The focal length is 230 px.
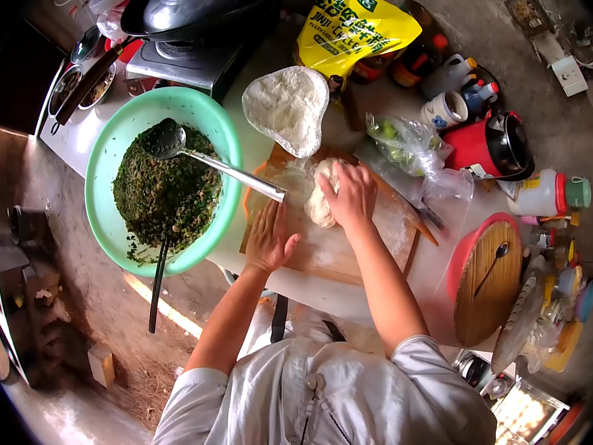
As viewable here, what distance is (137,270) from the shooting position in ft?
1.162

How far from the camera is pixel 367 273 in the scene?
35.3 cm

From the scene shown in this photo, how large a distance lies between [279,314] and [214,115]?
0.471 metres

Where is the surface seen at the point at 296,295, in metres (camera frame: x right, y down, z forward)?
(0.000, 0.171, 0.511)

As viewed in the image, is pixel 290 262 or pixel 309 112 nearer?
pixel 309 112

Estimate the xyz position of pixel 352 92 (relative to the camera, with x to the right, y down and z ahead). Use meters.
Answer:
(0.137, -0.326, 0.492)

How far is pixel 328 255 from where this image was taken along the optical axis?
49.2 cm

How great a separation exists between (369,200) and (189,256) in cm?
34.1

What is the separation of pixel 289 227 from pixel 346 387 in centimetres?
33.0

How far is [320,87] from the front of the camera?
1.373 ft

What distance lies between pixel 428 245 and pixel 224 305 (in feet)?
1.725

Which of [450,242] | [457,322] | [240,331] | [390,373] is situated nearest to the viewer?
[390,373]

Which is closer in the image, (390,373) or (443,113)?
(390,373)

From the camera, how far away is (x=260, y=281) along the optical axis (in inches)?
16.35

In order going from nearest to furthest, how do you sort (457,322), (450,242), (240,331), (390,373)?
(390,373)
(240,331)
(457,322)
(450,242)

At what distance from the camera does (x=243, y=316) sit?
13.65 inches

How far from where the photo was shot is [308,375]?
23.2cm

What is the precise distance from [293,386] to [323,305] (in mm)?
309

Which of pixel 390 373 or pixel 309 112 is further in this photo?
pixel 309 112

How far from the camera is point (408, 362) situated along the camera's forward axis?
9.01 inches

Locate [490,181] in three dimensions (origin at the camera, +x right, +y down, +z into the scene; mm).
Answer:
(630, -131, 528)

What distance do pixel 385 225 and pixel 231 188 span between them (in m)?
0.352

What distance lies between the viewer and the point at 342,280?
505 mm
